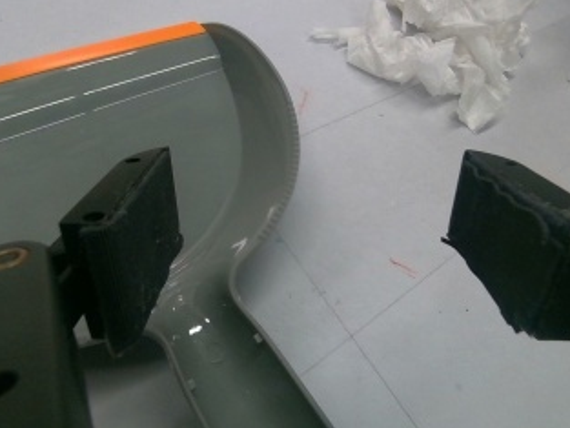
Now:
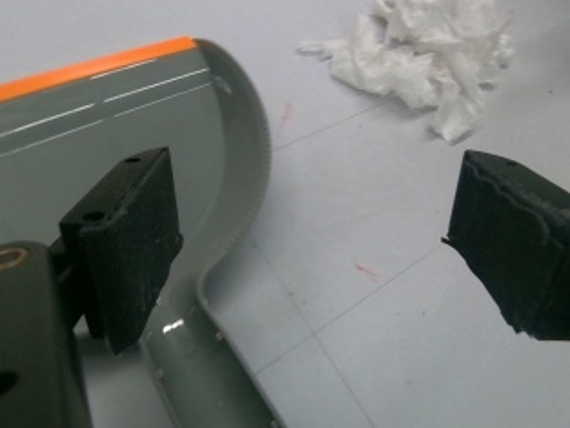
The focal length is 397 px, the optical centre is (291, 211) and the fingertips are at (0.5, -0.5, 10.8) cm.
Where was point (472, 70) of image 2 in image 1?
[495, 55]
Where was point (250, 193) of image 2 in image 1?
[273, 185]
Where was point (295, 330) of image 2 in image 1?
[331, 332]
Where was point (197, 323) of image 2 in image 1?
[229, 324]
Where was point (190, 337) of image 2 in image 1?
[220, 340]
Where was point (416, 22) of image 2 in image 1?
[435, 6]
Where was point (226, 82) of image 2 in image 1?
[239, 69]
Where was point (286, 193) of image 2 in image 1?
[310, 184]
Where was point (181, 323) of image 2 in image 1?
[208, 325]
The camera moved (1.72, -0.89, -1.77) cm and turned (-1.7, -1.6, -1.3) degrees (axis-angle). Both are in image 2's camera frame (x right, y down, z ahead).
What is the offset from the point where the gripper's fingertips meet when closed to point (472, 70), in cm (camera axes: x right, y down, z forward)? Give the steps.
In image 1: (495, 55)
Lens distortion: small
Without the rotation = (495, 55) rotated by (1.7, 1.6, 1.3) degrees = (516, 44)
Shift in x = 516 − 472 = 44 px
Pixels from centre = 516 − 291 = 225 px
Depth = (focal length × move right − pixels from centre × move ahead) / shift = (397 × 1.72 − 225 × (-1.77)) / 44 = (682.84 − (-398.25)) / 44 = 1081.09 / 44 = 24.6 cm
Right of the camera ≈ 11.3 cm
Down from the camera ≈ -8.8 cm
From the fingertips = (right, down, depth) − fingertips = (11.3, -8.8, 24.6) − (0.5, -0.5, 10.8) = (10.8, -8.3, 13.8) cm
Between the fingers? no
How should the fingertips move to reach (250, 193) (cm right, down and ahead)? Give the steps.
In image 1: (273, 185)
Lens distortion: small
Without the rotation = (273, 185) rotated by (1.7, 1.6, 1.3) degrees = (285, 173)
Shift in x = 285 − 250 = 35 px
Pixels from centre = 285 − 291 = -6 px
Depth = (focal length × move right − pixels from centre × move ahead) / shift = (397 × 1.72 − (-6) × (-1.77)) / 35 = (682.84 − 10.62) / 35 = 672.22 / 35 = 19.2 cm
Right of the camera = (x − centre x) × depth / focal length = (250 − 291) × 19.2 / 397 = -2.0 cm
Down from the camera = (y − centre y) × depth / focal length = (193 − 211) × 19.2 / 397 = -0.9 cm
From the fingertips = (right, down, depth) − fingertips = (-2.0, -0.9, 19.2) − (0.5, -0.5, 10.8) = (-2.5, -0.4, 8.4) cm
Between the fingers? no
